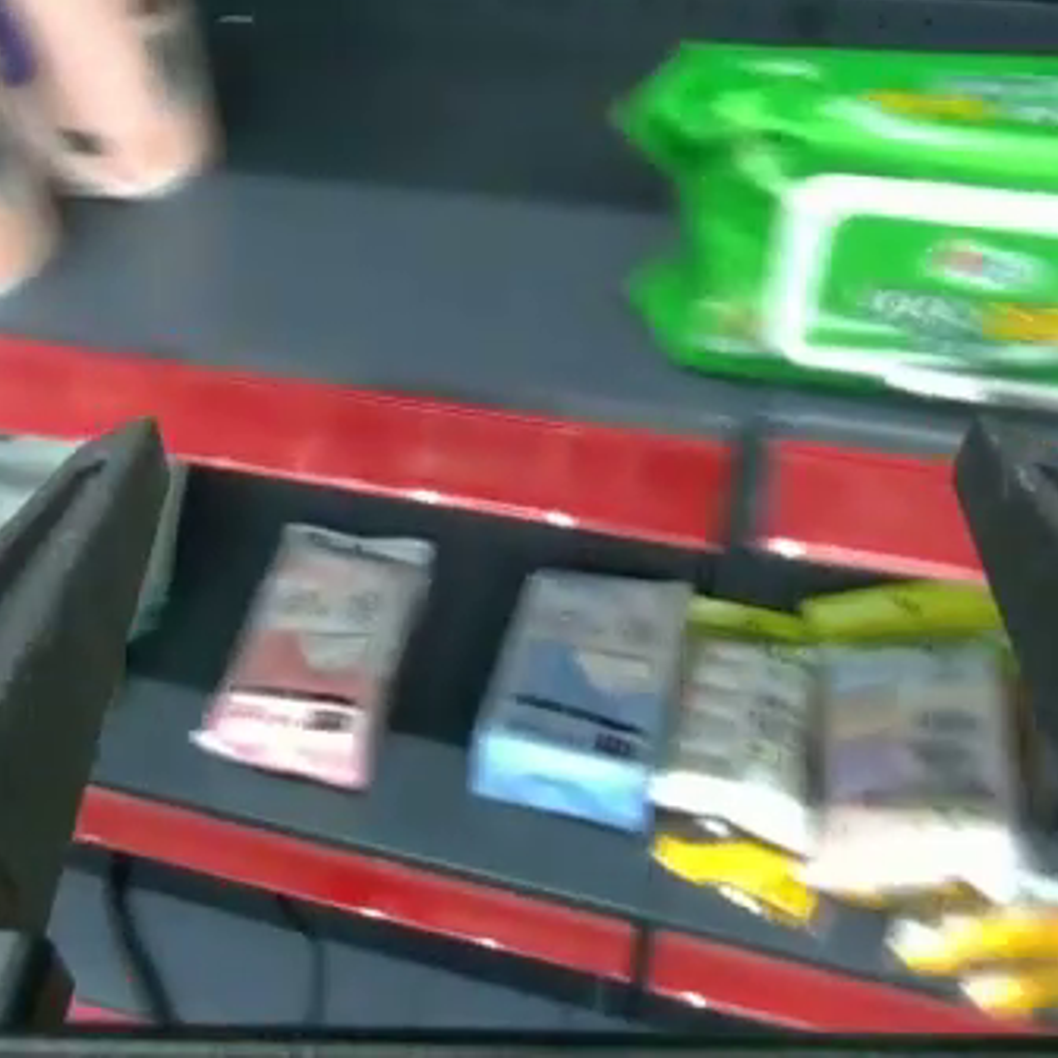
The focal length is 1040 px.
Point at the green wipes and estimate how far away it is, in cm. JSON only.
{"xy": [1046, 193], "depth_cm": 29.4}
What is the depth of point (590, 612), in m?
0.773
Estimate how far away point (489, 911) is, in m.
0.679
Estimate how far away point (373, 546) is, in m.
0.847
